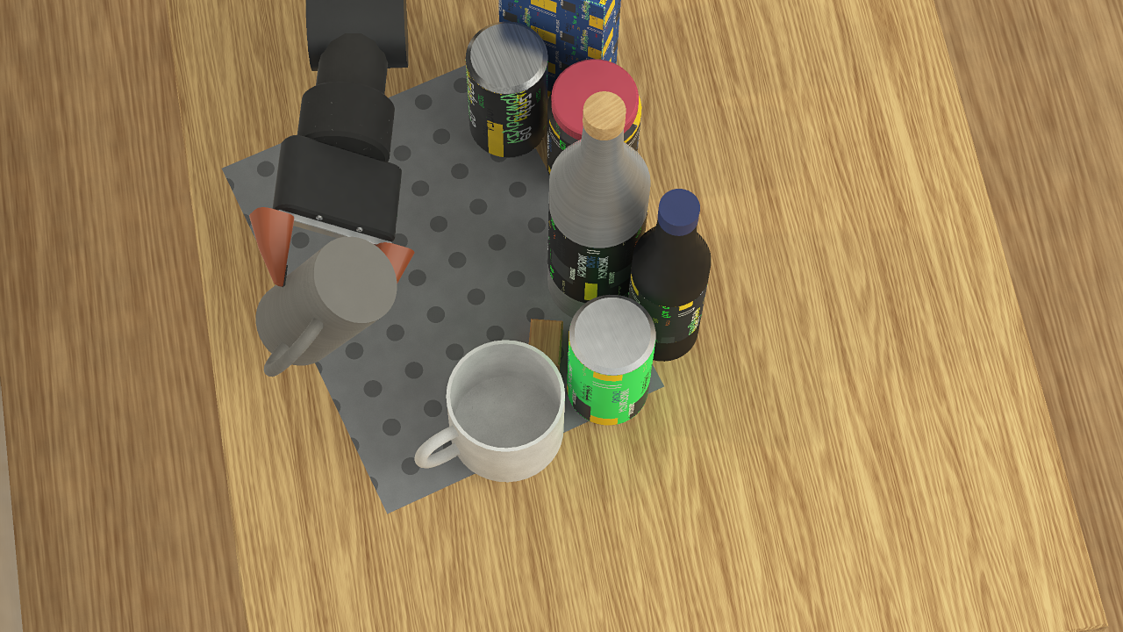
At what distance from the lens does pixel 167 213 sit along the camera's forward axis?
276.3 cm

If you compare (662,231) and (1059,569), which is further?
(1059,569)

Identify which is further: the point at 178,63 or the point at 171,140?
the point at 171,140

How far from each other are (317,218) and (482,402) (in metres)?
0.211

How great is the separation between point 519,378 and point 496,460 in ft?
0.329

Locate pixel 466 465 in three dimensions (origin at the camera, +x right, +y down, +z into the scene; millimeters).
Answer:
(-76, 119, 1750)

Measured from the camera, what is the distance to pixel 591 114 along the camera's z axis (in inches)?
60.41

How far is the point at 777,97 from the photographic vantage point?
1.881 m

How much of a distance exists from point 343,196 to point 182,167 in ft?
3.762

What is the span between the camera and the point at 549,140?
1790 millimetres

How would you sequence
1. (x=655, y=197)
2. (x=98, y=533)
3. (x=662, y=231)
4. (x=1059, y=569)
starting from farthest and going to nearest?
(x=98, y=533), (x=655, y=197), (x=1059, y=569), (x=662, y=231)

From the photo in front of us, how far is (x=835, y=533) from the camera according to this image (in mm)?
1735

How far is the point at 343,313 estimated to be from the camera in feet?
5.283

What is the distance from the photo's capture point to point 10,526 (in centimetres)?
258.4

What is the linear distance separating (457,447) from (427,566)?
96 mm

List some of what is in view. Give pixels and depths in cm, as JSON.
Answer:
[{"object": "can", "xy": [507, 89], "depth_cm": 174.5}]

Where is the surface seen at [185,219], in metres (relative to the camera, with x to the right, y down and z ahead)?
(-0.473, -0.121, 2.760)

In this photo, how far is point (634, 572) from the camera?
5.644 feet
